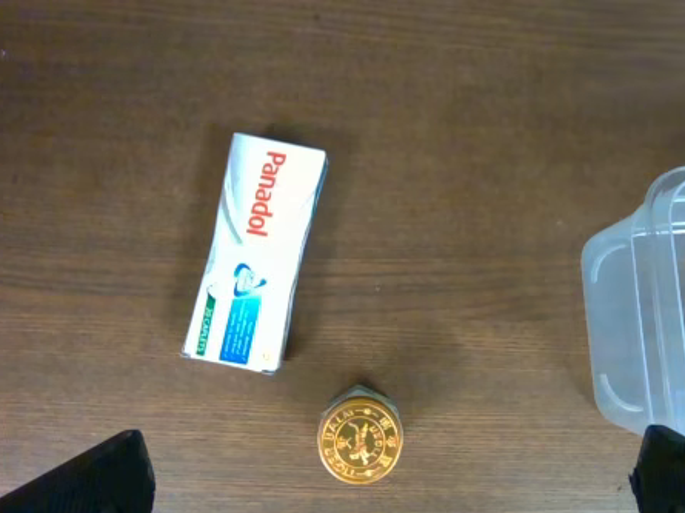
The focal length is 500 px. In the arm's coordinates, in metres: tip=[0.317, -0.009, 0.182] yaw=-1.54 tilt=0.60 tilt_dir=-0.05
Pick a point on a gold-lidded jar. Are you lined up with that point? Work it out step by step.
Gold-lidded jar: at (360, 432)
Spot straight below the gripper: (378, 386)
Gap right in the picture ≈ -0.009 m
Gap up in the picture ≈ -0.018 m
Picture right, in the arm's axes = (cos(yaw), sin(yaw)) = (cos(-1.54), sin(-1.54)) = (0.031, -1.000)
Picture up, in the arm's axes = (-sin(yaw), cos(yaw)) = (1.000, 0.031)
Move = gap right · picture right + gap up · picture up = -0.009 · (0.031, -1.000) + (-0.018) · (1.000, 0.031) = (-0.018, 0.008) m
Goal = tip + move = (0.317, -0.009) + (-0.018, 0.008) = (0.299, -0.001) m
Distance to move = √((-0.018)² + 0.008²) = 0.01970 m
Lined up (within 0.02 m)? 0.01970 < 0.02, so yes
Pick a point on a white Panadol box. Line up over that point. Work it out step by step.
White Panadol box: at (276, 170)
Spot straight below the gripper: (378, 386)
Gap right in the picture ≈ -0.058 m
Gap up in the picture ≈ 0.114 m
Picture right, in the arm's axes = (cos(yaw), sin(yaw)) = (cos(-1.54), sin(-1.54)) = (0.031, -1.000)
Picture up, in the arm's axes = (-sin(yaw), cos(yaw)) = (1.000, 0.031)
Move = gap right · picture right + gap up · picture up = -0.058 · (0.031, -1.000) + 0.114 · (1.000, 0.031) = (0.112, 0.062) m
Goal = tip + move = (0.317, -0.009) + (0.112, 0.062) = (0.429, 0.053) m
Distance to move = √(0.112² + 0.062²) = 0.128 m
Lined up to begin with (within 0.02 m)? 0.128 ≥ 0.02, so no
